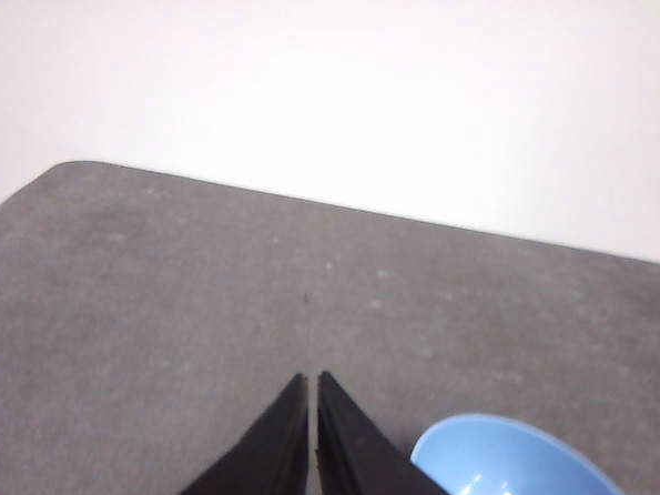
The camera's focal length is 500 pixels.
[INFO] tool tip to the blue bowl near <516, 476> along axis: 16 centimetres
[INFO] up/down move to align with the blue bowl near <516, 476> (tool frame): 18 centimetres down
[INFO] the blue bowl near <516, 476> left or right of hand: Right
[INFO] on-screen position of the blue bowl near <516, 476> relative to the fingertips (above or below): Below
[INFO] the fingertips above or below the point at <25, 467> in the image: Above
